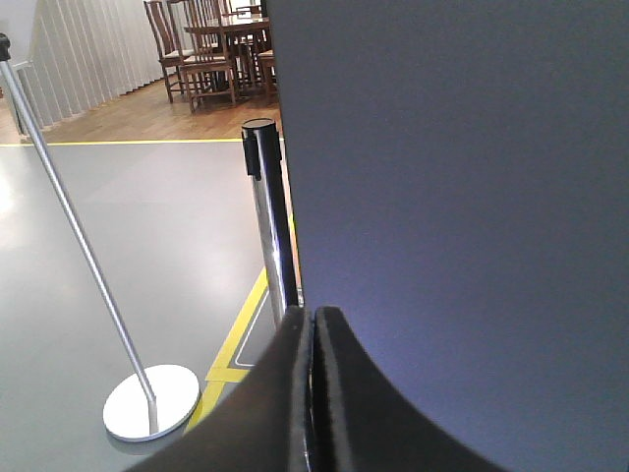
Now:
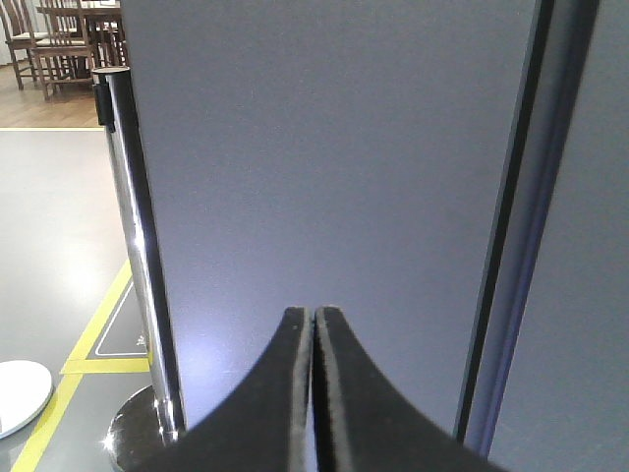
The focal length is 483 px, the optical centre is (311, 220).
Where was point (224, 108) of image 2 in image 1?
[372, 198]
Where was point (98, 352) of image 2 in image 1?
[238, 362]
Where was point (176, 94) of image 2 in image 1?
[327, 186]
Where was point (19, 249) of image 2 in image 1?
[171, 256]
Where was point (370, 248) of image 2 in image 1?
[522, 334]
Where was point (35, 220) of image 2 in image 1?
[185, 229]
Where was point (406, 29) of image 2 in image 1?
[575, 119]
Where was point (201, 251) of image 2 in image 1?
hidden
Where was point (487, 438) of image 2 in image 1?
out of view
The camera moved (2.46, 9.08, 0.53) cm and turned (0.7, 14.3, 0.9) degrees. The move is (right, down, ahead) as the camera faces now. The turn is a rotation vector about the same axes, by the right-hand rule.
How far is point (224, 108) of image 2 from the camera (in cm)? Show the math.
Match in image 1: (372, 198)
Lens distortion: small
Without the rotation = (372, 198) rotated by (-0.7, -14.3, -0.9) degrees = (251, 204)
Parallax in y = 204 - 108 = 96 px
Pixels from centre = 204 - 220 = -16 px
Depth = (focal length * move down - pixels from centre * move ahead) / parallax = (483 * 9.08 - (-16) * 0.53) / 96 = (4385.64 - (-8.48)) / 96 = 4394.12 / 96 = 45.8 cm
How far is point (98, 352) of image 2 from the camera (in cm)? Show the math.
Match in image 1: (238, 362)
Lens distortion: small
Without the rotation = (238, 362) rotated by (-0.7, -14.3, -0.9) degrees = (109, 381)
Parallax in y = 381 - 352 = 29 px
Pixels from centre = 381 - 220 = 161 px
Depth = (focal length * move down - pixels from centre * move ahead) / parallax = (483 * 9.08 - 161 * 0.53) / 29 = (4385.64 - 85.33) / 29 = 4300.31 / 29 = 148.3 cm
